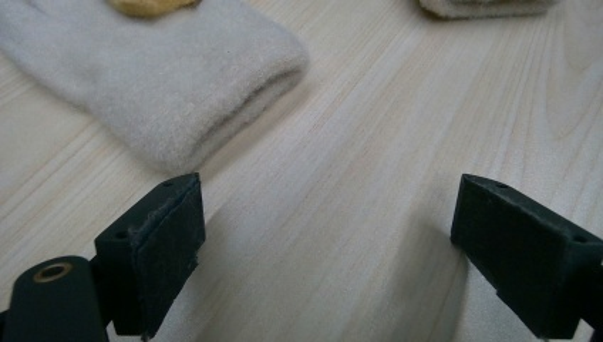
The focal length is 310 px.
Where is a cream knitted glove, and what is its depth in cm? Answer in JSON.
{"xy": [177, 77], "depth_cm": 11.3}
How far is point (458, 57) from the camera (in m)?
0.142
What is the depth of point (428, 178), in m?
0.113
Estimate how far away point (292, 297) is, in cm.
9.4
